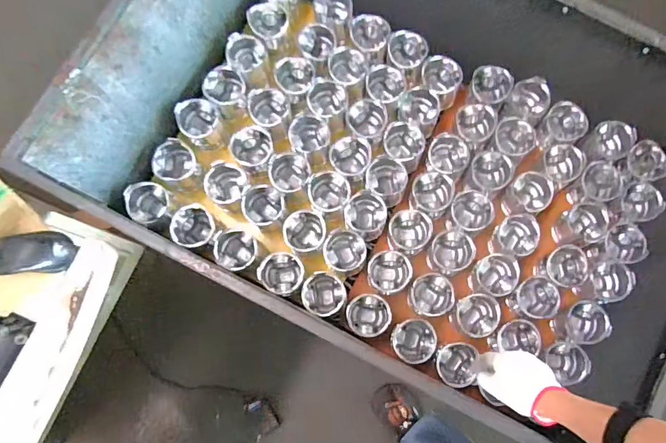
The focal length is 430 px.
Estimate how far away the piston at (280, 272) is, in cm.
91.3
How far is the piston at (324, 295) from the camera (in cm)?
91.5
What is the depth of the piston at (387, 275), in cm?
92.2
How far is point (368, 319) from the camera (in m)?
0.870
